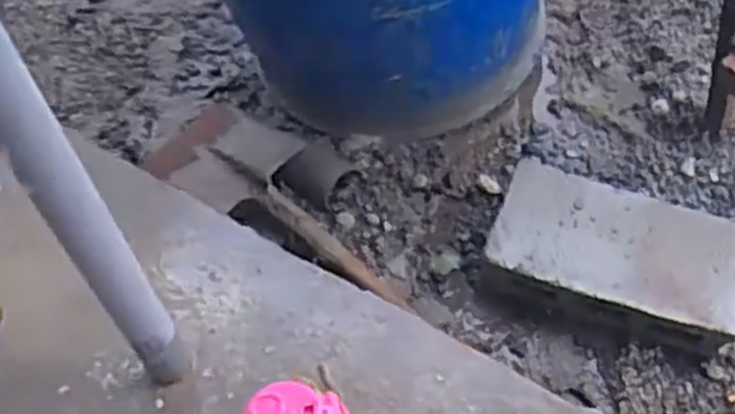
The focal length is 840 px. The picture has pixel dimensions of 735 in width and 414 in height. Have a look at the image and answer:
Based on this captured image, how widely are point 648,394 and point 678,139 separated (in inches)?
18.82

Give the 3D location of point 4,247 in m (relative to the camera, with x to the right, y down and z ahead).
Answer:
(-0.457, 0.048, 1.194)

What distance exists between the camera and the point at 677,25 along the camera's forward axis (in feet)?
5.167

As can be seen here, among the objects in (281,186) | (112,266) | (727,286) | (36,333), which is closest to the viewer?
(112,266)

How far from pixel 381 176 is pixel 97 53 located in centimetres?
70.4

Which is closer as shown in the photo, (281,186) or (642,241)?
(642,241)

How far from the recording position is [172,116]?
5.674 feet

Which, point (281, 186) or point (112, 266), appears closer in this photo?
point (112, 266)

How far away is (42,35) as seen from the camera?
1.885 m

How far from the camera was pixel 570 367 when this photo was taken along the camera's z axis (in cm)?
132.1

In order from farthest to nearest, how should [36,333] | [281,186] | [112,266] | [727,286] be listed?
[281,186], [727,286], [36,333], [112,266]

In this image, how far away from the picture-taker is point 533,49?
5.132 ft

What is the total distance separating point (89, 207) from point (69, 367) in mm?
361

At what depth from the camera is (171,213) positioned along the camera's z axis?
3.975ft

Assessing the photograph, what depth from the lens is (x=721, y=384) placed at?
1.243 metres

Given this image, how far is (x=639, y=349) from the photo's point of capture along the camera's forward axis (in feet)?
4.246

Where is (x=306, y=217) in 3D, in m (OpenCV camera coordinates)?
(-0.093, 0.015, 1.438)

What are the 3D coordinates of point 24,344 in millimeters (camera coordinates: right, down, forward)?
(-397, 159, 1105)

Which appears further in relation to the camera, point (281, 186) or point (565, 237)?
point (281, 186)

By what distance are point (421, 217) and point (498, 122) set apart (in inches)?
9.78

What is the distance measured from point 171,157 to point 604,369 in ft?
2.776

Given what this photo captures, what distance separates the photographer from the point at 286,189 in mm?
1502

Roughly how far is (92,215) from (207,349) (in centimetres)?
31.7
